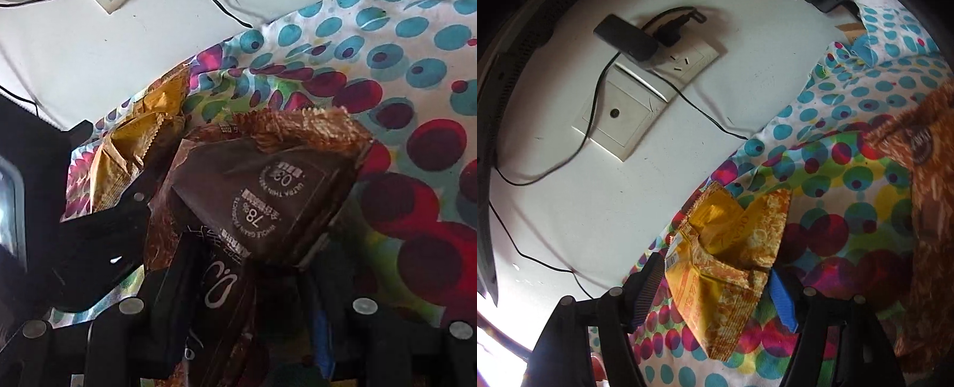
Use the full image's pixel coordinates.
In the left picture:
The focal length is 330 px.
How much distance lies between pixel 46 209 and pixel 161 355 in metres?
0.085

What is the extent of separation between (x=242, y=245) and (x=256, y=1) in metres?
0.258

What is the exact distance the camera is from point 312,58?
224mm

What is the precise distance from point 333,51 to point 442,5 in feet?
0.285

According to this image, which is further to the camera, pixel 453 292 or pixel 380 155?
pixel 380 155

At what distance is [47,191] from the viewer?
0.377 ft

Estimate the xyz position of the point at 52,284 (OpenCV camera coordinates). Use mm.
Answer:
(-93, 48, 142)

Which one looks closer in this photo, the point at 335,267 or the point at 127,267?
the point at 335,267

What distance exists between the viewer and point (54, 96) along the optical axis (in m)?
0.420

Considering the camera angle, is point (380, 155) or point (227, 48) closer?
point (380, 155)

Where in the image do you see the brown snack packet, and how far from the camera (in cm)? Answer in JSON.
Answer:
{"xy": [265, 193], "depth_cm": 9.3}

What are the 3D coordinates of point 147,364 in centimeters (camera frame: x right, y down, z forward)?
(-2.0, 3.9, 6.5)

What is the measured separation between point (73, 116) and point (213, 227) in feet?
1.461

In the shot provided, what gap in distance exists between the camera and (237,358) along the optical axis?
0.286 ft

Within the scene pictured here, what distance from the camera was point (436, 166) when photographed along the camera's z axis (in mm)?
121

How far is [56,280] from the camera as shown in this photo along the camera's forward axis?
0.145 meters

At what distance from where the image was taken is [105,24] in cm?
30.9

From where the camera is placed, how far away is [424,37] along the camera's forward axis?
0.527 ft
